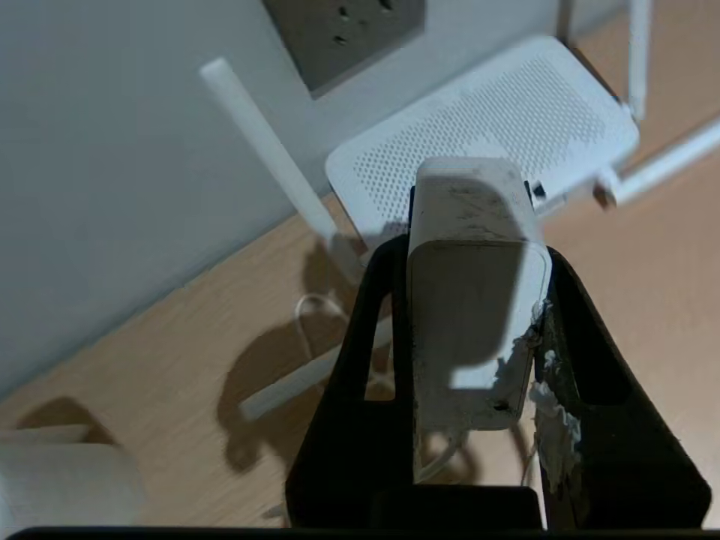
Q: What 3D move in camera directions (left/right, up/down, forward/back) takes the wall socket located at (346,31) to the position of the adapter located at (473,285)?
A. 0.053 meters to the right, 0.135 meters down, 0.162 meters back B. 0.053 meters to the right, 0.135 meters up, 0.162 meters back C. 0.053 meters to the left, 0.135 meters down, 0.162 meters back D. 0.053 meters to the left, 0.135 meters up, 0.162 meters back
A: A
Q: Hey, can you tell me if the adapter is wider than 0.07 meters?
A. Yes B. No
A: B
